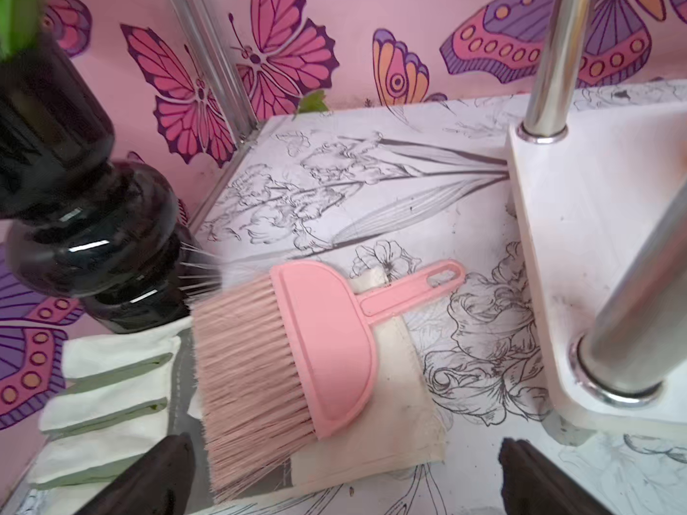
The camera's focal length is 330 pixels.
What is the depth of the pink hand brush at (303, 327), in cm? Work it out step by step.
Real size: about 11.2 cm
Opposite edges: (270, 274), (358, 414)
Size in the image = sqrt((358 - 270)^2 + (414 - 274)^2) = 165 px
Depth = focal length * real size / size in the image = 330 * 11.2 / 165 = 22.4 cm
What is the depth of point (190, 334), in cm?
23.9
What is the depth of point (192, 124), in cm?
43.7
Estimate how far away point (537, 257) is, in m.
0.163
